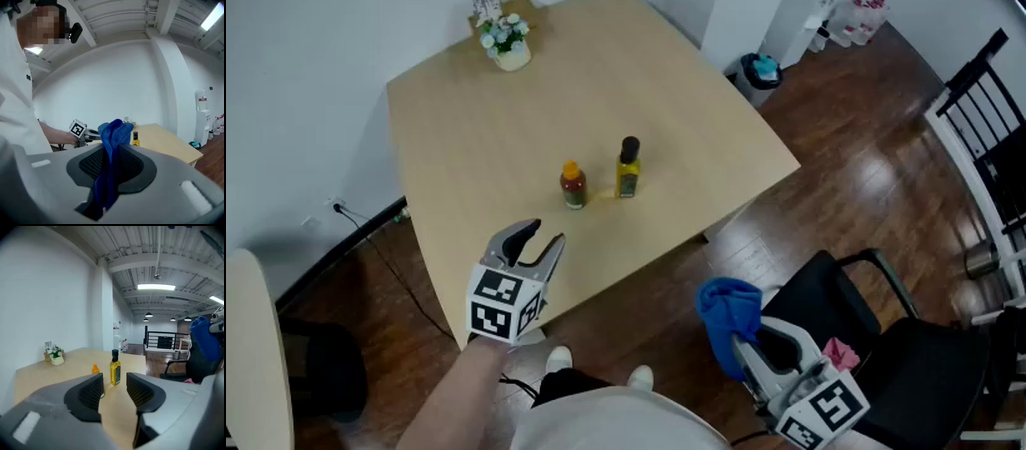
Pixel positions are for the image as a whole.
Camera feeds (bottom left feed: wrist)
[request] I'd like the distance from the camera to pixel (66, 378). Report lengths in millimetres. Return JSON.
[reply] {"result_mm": 350}
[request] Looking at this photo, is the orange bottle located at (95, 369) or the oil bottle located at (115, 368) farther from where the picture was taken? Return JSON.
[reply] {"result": "oil bottle"}
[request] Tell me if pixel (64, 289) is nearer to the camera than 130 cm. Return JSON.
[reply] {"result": true}
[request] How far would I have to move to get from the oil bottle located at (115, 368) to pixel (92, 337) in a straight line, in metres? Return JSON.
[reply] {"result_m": 1.145}
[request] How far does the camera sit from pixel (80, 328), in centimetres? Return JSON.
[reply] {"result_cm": 106.3}
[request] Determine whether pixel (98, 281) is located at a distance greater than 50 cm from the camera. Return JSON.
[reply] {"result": true}
